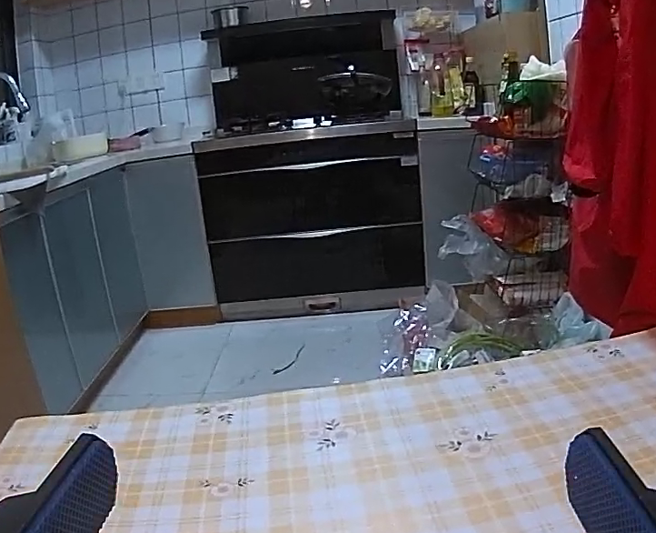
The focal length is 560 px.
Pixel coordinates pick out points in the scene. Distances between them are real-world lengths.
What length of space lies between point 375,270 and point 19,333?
4.963 ft

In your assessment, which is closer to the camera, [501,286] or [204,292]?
[501,286]

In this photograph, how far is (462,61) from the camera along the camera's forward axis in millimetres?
2172

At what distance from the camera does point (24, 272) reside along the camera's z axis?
141.0cm

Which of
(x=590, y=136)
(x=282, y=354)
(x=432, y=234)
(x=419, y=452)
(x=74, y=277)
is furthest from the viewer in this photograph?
(x=432, y=234)

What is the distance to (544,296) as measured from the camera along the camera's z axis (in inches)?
67.31

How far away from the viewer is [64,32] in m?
2.569

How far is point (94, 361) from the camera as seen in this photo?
70.97 inches

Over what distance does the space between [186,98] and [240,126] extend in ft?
1.240

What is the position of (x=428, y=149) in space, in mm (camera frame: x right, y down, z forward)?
(398, -465, 2172)

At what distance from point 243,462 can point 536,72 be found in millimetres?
1357

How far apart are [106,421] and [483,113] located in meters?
1.896

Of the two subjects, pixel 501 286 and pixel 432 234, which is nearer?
pixel 501 286

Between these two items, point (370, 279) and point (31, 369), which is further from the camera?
point (370, 279)

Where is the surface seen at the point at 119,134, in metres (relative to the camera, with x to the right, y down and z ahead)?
(-1.093, -0.694, 2.736)

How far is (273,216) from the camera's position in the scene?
2.300 meters

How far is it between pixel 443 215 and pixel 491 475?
1732mm

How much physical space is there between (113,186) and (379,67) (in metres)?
1.328

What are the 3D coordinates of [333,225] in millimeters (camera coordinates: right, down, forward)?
(24, -171, 2313)

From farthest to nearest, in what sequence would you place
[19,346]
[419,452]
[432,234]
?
1. [432,234]
2. [19,346]
3. [419,452]

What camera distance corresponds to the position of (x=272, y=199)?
2.277 metres

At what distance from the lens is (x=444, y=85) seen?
214.5cm

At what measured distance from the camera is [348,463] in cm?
65.7
